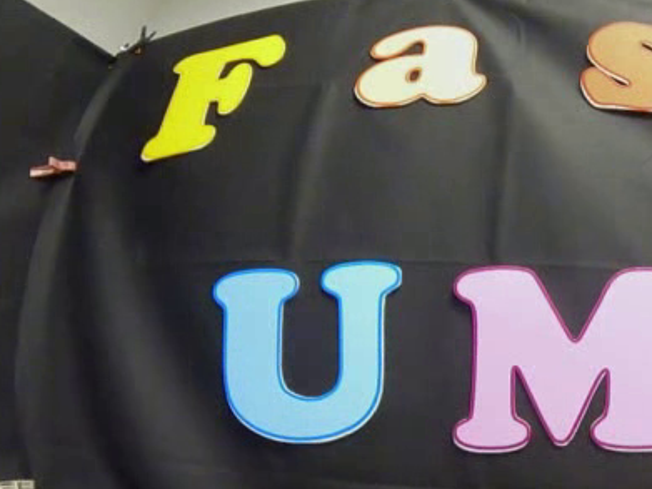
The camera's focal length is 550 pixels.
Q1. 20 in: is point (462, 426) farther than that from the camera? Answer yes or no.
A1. Yes

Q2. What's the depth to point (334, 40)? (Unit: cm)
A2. 116.7 cm

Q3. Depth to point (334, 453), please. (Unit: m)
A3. 0.822 m

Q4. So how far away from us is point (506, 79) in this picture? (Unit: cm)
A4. 96.8 cm

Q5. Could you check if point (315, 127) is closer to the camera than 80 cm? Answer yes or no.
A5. No

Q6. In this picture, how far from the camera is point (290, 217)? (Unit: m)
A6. 1.002 m

